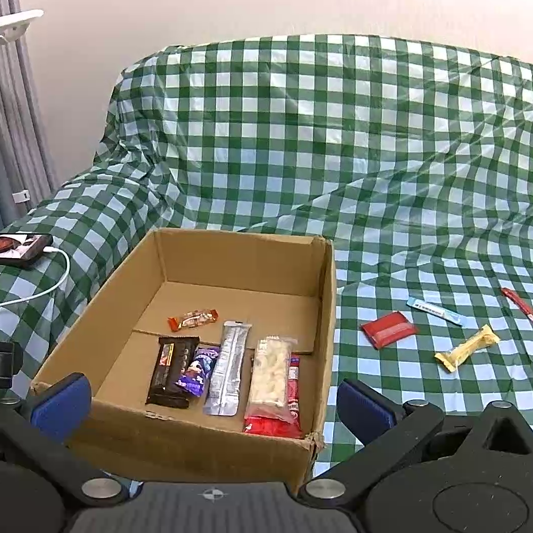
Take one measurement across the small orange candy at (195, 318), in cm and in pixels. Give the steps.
Actual span ≈ 7.1 cm
Edges: (169, 325), (217, 313)
Span in pixels = √((217 − 169)² + (325 − 313)²) = 49 px
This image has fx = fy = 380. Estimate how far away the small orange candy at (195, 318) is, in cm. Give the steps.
Distance = focal length × actual span / span in pixels = 380 × 7.1 / 49 = 55.1 cm
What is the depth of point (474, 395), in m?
0.40
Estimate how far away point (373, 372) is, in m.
0.47
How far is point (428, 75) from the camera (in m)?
0.61
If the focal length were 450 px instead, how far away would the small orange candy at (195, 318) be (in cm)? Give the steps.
Distance = focal length × actual span / span in pixels = 450 × 7.1 / 49 = 65.2 cm
